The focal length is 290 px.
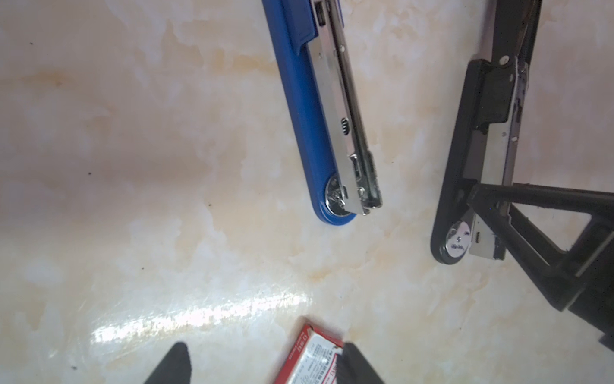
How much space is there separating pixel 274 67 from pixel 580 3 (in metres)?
0.33

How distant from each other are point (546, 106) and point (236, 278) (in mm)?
327

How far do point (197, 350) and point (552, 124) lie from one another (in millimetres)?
371

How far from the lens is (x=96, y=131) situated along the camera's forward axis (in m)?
0.13

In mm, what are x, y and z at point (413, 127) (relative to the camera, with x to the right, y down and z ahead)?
(76, -45, 231)

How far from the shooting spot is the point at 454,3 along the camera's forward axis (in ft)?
0.78

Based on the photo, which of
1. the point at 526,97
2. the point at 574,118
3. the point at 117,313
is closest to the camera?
the point at 117,313

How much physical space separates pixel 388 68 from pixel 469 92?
0.261ft

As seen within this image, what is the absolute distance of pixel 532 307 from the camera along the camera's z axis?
34.9 centimetres

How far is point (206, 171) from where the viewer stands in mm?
155

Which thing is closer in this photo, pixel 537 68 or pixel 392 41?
pixel 392 41

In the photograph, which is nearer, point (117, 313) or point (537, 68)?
point (117, 313)

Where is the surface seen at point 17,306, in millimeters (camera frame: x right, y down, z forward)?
(-136, 51, 116)

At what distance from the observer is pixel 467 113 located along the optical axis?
250 millimetres

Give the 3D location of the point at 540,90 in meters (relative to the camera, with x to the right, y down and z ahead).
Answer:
(0.211, -0.087, 0.306)

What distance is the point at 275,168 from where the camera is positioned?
177 mm

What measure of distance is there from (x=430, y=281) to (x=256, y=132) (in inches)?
7.53

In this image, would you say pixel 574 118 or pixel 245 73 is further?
pixel 574 118

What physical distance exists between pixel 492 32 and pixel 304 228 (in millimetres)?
219

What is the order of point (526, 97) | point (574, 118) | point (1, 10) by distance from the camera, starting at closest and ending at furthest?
point (1, 10)
point (526, 97)
point (574, 118)

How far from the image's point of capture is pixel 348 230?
211 millimetres

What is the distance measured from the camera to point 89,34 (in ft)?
0.40

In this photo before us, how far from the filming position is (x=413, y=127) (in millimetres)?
231
